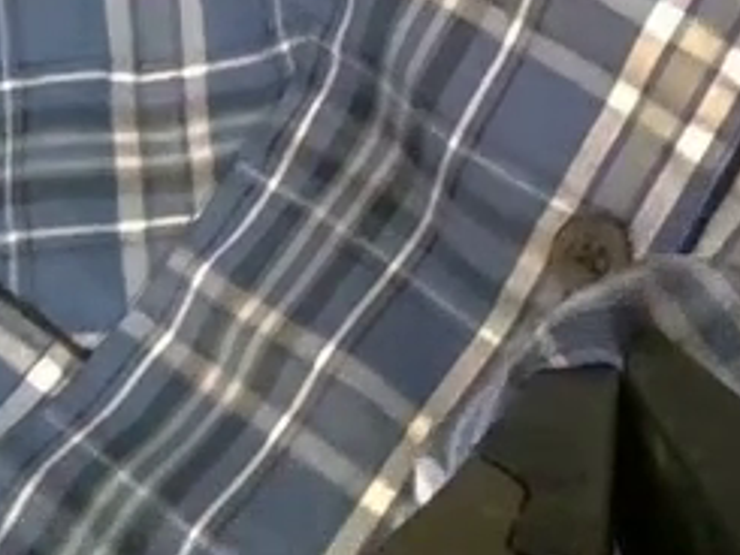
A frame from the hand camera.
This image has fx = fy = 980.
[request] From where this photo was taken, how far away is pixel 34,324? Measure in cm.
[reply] 23.4 centimetres
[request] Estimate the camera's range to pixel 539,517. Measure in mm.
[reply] 65 millimetres
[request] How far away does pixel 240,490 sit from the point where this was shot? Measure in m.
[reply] 0.212 metres
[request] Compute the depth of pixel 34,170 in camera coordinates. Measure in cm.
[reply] 23.6 centimetres
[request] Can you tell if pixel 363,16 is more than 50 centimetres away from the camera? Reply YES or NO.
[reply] NO
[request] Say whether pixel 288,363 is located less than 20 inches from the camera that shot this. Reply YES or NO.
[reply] YES
